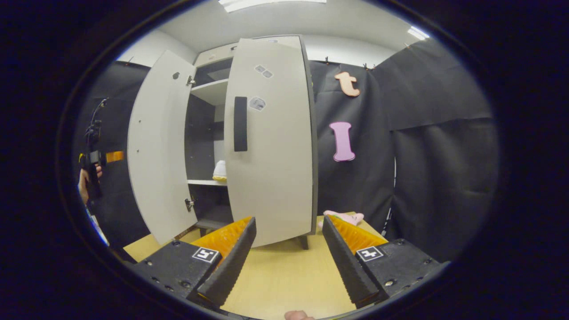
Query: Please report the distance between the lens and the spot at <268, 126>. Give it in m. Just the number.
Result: 0.372
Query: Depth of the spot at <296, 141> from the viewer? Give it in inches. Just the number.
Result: 16.0
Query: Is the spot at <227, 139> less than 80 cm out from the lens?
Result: yep
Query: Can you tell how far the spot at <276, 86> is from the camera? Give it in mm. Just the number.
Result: 368
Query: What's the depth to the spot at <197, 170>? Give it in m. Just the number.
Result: 0.549
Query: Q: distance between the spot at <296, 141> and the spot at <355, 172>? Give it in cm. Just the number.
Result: 72.6
